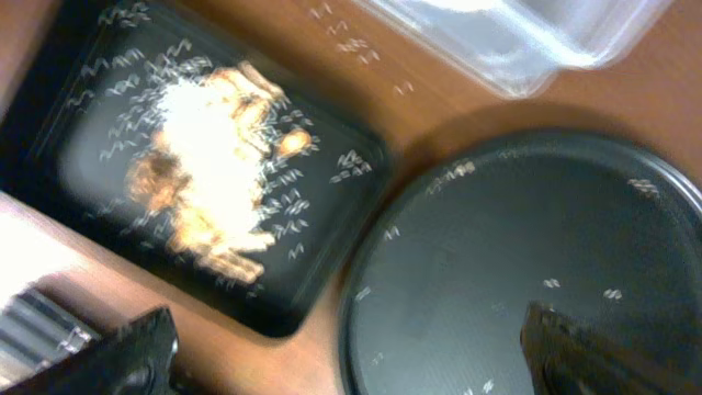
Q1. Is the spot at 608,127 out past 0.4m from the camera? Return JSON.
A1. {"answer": false}

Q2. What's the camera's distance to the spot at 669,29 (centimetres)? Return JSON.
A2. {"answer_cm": 30.9}

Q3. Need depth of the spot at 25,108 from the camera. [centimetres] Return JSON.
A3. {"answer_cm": 26.8}

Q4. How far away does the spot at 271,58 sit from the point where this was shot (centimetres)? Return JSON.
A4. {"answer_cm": 29.6}

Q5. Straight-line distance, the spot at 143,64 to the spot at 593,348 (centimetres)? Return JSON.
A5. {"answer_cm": 34.2}

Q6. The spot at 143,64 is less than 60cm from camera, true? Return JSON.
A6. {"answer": true}

